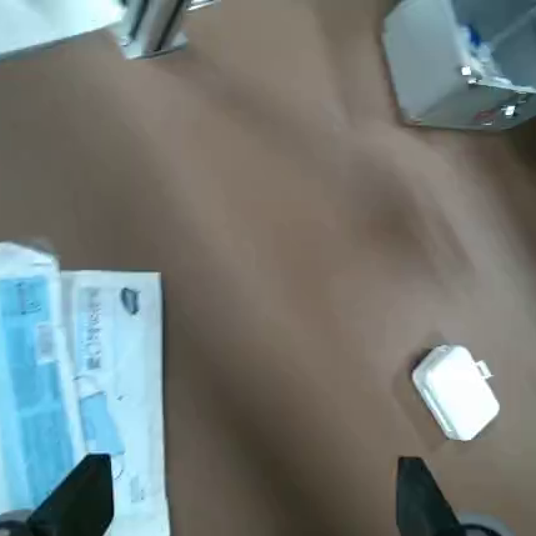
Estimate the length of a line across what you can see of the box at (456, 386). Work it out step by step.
Real size: about 11.5 cm
Opposite edges: (432, 350), (484, 428)
Apparent size = sqrt((484 - 432)^2 + (428 - 350)^2) = 94 px
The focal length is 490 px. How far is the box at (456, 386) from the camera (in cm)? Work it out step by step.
Depth = focal length * real size / apparent size = 490 * 11.5 / 94 = 59.9 cm
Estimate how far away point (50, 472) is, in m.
0.376
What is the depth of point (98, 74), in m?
0.483
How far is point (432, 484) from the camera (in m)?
0.121
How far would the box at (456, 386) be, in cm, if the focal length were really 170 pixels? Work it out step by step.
Depth = focal length * real size / apparent size = 170 * 11.5 / 94 = 20.8 cm
